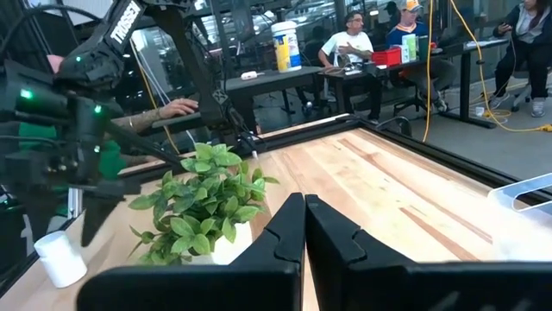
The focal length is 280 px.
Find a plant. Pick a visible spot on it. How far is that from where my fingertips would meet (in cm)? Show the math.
Where the fingertips would meet: at (308, 204), depth ≈ 10.9 cm
Plant: at (200, 204), depth ≈ 28.9 cm
Forward = object depth - fingertip depth = 28.9 - 10.9 = 18.0 cm
Right of the fingertips ≈ -9.4 cm
Down from the fingertips ≈ 3.0 cm
Straight-line distance = √(forward² + right² + down²) = √(18.0² + (-9.4)² + 3.0²) = 20.5 cm
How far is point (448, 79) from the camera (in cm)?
291.6
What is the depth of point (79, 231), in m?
0.539
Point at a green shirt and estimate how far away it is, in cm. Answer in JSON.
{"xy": [33, 129], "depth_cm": 36.0}
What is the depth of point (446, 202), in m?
0.392
